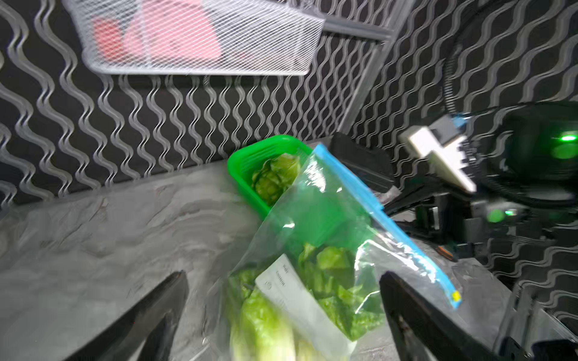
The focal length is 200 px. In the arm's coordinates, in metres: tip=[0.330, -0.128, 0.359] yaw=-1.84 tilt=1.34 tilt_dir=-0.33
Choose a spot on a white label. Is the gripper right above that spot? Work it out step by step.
White label: at (291, 294)
Where the gripper would land: below the image
Gap right in the image ≈ 0.049 m
Gap up in the image ≈ 0.056 m
Image right, in the arm's axes = (cos(yaw), sin(yaw)) = (cos(-1.84), sin(-1.84)) = (-0.266, -0.964)
Image up, in the arm's axes = (-sin(yaw), cos(yaw)) = (0.964, -0.266)
Move = gap right × image right + gap up × image up = 0.049 × (-0.266, -0.964) + 0.056 × (0.964, -0.266) = (0.041, -0.062) m
Target = tip + move = (0.330, -0.128) + (0.041, -0.062) = (0.371, -0.190) m
Length of the move = √(0.041² + (-0.062)²) = 0.074 m
Lined up (within 0.02 m)? 0.074 ≥ 0.02, so no
